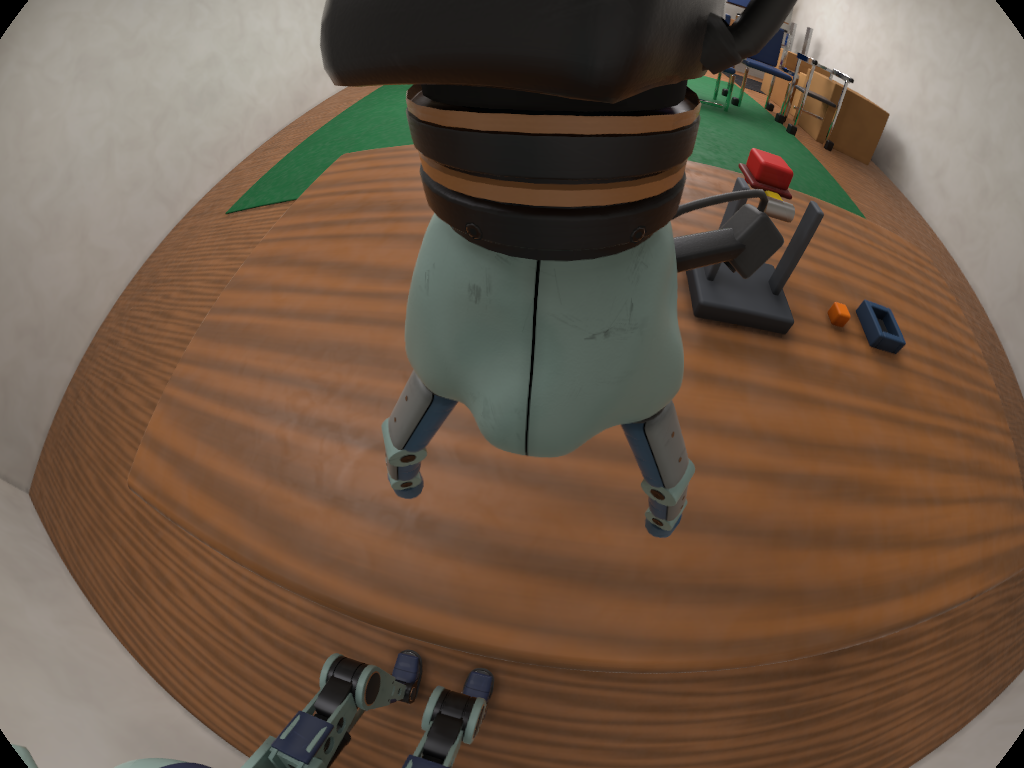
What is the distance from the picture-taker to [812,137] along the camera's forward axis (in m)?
2.763

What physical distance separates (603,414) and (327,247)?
573 millimetres

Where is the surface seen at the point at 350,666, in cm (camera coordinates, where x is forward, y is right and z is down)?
(48.0, -28.5, 49.8)

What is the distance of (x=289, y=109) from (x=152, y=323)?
12.116 feet

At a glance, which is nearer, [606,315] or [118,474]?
[606,315]

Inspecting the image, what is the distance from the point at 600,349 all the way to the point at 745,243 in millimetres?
92

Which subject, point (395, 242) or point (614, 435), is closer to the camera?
point (614, 435)

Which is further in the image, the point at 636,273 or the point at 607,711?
the point at 607,711

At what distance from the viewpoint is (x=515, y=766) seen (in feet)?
2.031

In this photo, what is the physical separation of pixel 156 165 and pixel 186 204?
582mm

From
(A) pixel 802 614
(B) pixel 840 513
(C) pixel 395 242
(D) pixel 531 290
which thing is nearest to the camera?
(D) pixel 531 290

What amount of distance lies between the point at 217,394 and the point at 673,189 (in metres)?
0.529

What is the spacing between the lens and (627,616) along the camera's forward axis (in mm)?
249

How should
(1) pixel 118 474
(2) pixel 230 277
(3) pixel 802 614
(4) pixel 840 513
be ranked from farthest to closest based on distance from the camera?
(2) pixel 230 277 > (1) pixel 118 474 > (4) pixel 840 513 > (3) pixel 802 614

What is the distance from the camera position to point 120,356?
150.6cm

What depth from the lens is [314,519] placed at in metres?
0.301

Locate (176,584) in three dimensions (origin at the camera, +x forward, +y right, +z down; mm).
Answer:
(856, -1280, 765)

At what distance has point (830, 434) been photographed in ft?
1.012

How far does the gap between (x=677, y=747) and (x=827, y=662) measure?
0.564 meters

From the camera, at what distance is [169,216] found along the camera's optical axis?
2.258m

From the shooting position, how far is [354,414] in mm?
357

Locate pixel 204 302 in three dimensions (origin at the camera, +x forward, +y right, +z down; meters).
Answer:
(1.626, -1.805, -0.478)

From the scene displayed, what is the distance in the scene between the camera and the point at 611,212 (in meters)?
0.056
